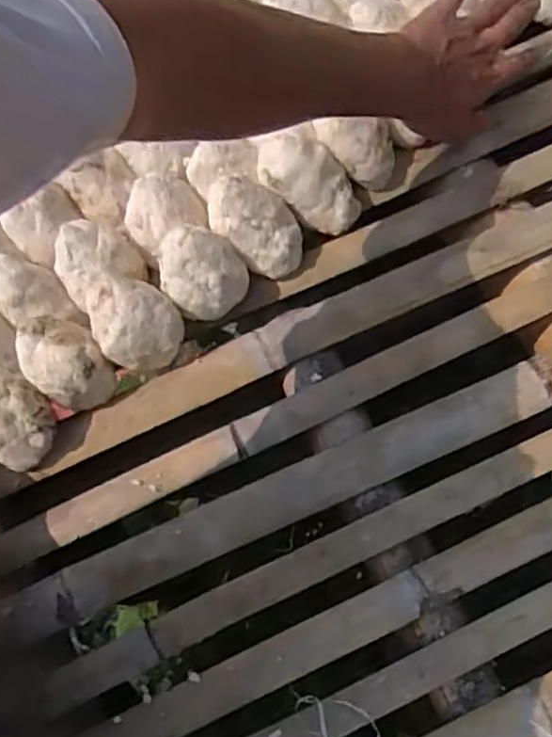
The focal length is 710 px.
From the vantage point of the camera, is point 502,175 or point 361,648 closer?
point 361,648

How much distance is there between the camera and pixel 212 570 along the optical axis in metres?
0.56

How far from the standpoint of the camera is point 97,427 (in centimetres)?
62.7

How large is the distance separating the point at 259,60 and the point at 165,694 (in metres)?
0.44

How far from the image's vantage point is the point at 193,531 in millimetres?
577

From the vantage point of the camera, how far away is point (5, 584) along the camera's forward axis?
0.58 metres

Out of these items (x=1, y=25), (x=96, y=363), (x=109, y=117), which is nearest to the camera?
(x=1, y=25)

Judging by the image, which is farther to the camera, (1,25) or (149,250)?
(149,250)

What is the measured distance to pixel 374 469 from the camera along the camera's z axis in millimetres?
580

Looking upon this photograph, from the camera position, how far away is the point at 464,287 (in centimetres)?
64.8

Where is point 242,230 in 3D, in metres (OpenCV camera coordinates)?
(-0.027, -0.115, 0.644)

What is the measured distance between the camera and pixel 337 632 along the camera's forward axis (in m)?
0.52

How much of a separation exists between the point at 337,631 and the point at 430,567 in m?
0.09

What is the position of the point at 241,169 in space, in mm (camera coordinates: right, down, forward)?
(-28, -170, 669)

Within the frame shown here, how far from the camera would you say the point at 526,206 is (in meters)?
0.69

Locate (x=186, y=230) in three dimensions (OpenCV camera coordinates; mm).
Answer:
(-71, -110, 626)

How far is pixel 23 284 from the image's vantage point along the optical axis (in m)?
0.63

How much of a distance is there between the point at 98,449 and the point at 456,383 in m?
0.31

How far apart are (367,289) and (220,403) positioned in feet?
0.55

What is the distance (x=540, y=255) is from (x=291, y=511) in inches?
12.84

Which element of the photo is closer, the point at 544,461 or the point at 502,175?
the point at 544,461

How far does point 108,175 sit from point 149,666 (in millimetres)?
422

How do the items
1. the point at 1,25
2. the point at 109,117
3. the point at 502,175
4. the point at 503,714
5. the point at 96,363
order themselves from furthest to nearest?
the point at 502,175
the point at 96,363
the point at 503,714
the point at 109,117
the point at 1,25
